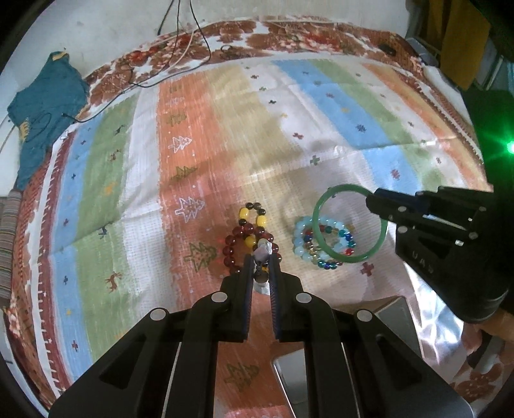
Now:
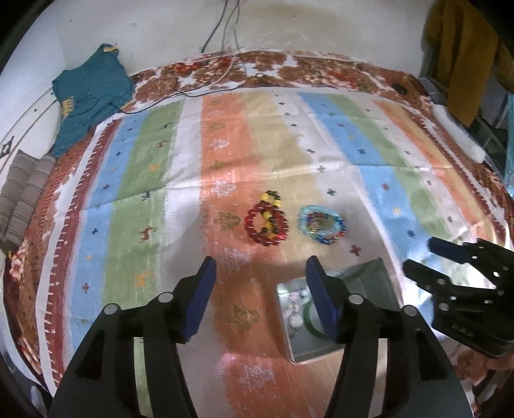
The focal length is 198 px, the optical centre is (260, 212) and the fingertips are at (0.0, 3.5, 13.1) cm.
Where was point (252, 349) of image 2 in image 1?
[257, 401]
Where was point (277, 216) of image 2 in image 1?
[263, 239]
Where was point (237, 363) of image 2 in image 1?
[243, 416]
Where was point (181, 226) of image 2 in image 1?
[148, 269]
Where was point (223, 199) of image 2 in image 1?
[191, 224]
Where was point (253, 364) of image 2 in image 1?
[260, 415]
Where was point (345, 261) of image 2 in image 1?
[356, 287]
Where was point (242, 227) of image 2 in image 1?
[221, 262]
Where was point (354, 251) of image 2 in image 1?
[365, 271]
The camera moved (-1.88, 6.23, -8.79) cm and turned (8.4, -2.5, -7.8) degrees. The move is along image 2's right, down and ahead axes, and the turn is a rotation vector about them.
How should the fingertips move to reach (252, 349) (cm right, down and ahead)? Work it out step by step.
In image 1: (257, 401)
Lens distortion: too large to triangulate
Estimated depth ≈ 20.1 cm
Right of the camera ≈ -0.9 cm
Down from the camera ≈ 16.8 cm
From the fingertips = (right, down, depth) - fingertips = (-0.9, 16.8, 20.1) - (0.0, 3.5, 13.1) = (-0.9, 13.3, 7.0) cm
If I closed now, would that point be between the fingertips? no
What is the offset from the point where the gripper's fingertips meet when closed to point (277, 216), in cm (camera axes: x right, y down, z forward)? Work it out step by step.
In image 1: (263, 239)
Lens distortion: small
With the camera's turn undone = (263, 239) rotated by (-8.4, 2.5, 7.8) degrees = (266, 270)
Parallax in y = 270 - 216 = 54 px
Pixels from centre = 270 - 212 = 58 px
Depth = (focal length · move down - pixels from centre · move ahead) / parallax = (198 · 6.23 - 58 · (-8.79)) / 54 = (1233.54 - (-509.82)) / 54 = 1743.36 / 54 = 32.3 cm
Right of the camera = (x - centre x) · depth / focal length = (277 - 260) · 32.3 / 198 = 2.8 cm
Down from the camera = (y - centre y) · depth / focal length = (216 - 212) · 32.3 / 198 = 0.7 cm
From the fingertips = (right, down, depth) - fingertips = (2.8, 0.7, 32.3) - (0.0, 3.5, 13.1) = (2.8, -2.8, 19.2) cm
If I closed now, would that point be between the fingertips? no
